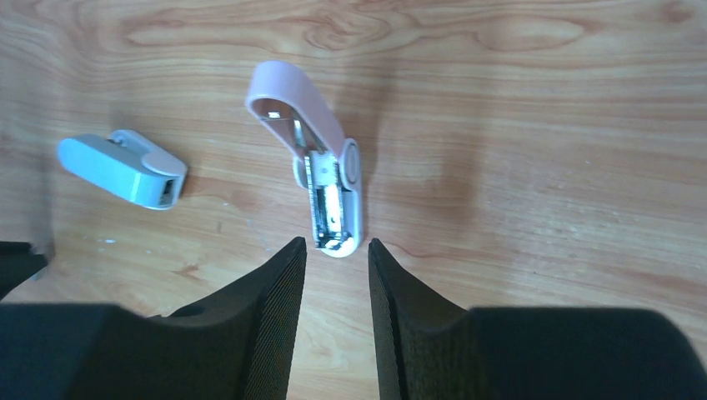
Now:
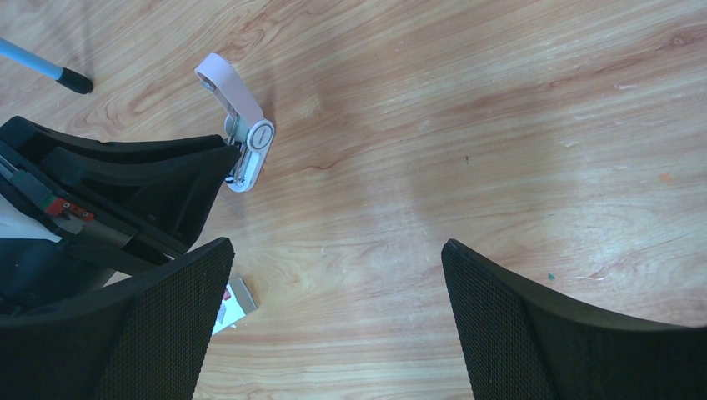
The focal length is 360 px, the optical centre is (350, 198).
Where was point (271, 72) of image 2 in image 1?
[383, 94]
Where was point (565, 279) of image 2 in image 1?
out of view
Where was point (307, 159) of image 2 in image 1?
[392, 233]
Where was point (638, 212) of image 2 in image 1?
out of view
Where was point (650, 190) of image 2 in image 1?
out of view
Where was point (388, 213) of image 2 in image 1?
hidden
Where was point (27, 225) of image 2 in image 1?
out of view
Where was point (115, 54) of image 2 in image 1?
out of view
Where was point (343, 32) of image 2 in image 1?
[519, 96]
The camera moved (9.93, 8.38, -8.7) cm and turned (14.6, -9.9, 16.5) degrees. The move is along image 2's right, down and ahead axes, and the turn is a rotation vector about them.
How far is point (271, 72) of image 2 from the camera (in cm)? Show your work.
In image 1: (383, 94)
Lens distortion: small
With the camera's turn undone = (383, 94) rotated by (-14.6, 9.9, -16.5) degrees = (426, 172)
Parallax in x = 426 - 271 = 155 px
Pixels from centre = 426 - 350 = 76 px
Depth = (focal length * move right - pixels from centre * move ahead) / parallax = (360 * 9.93 - 76 * (-8.7)) / 155 = (3574.8 - (-661.2)) / 155 = 4236 / 155 = 27.3 cm
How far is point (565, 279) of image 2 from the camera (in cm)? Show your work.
In image 1: out of view, so can't triangulate
Depth ~ 19.8 cm
